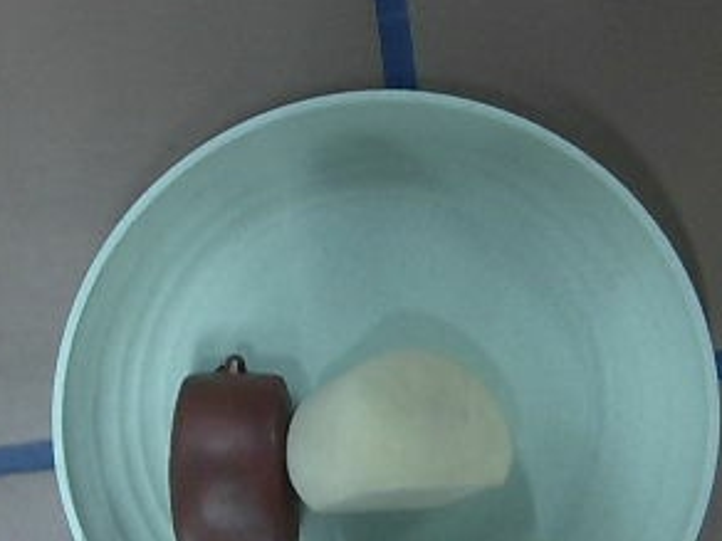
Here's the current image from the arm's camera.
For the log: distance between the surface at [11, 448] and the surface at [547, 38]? 21.5 cm
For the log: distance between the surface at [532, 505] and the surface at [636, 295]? 7.6 cm
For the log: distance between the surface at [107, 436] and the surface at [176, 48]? 12.3 cm
